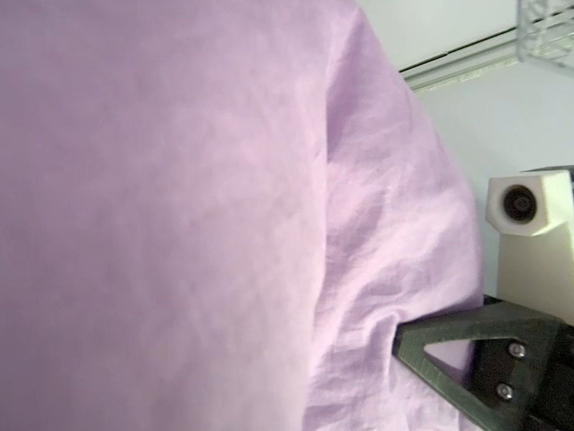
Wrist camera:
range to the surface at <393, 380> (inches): 6
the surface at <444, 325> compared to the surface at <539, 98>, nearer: surface at <444, 325>
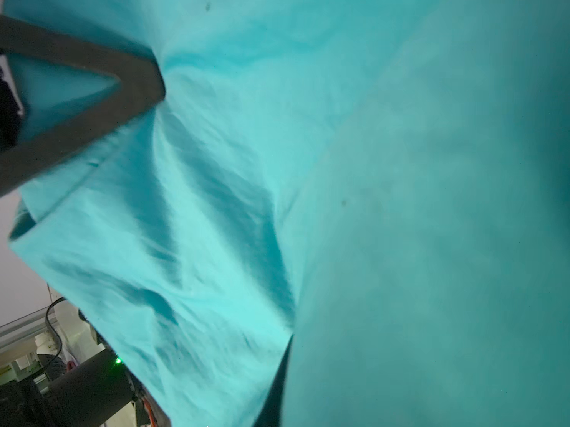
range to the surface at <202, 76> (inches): 4
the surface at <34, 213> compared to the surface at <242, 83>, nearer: surface at <242, 83>
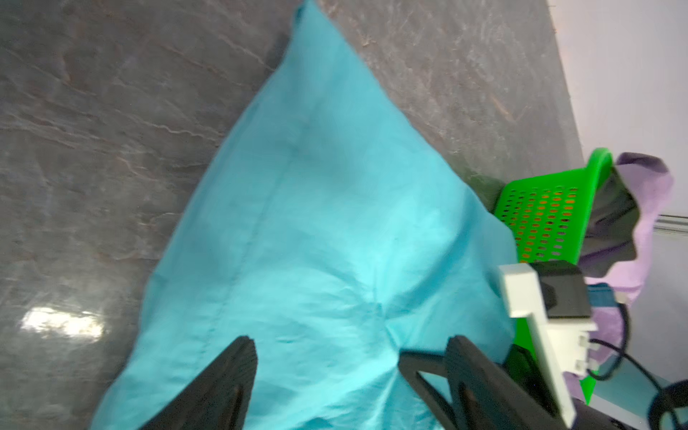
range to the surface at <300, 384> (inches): 6
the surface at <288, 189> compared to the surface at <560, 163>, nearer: surface at <288, 189>
